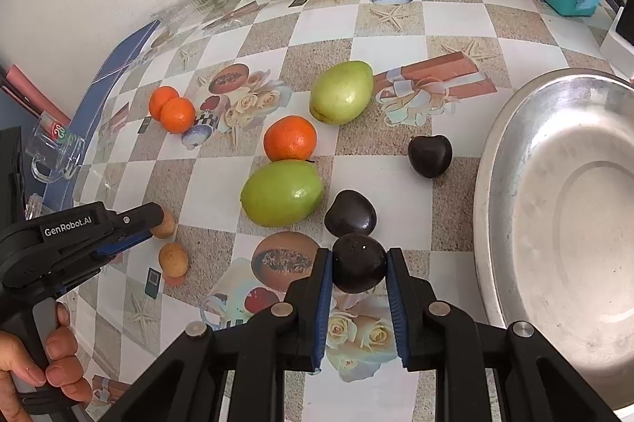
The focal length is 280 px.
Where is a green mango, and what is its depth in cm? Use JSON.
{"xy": [282, 193], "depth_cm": 15.0}
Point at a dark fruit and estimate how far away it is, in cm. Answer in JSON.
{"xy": [350, 213], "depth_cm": 15.0}
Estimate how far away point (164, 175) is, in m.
0.223
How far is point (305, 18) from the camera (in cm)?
25.9
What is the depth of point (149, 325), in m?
0.166
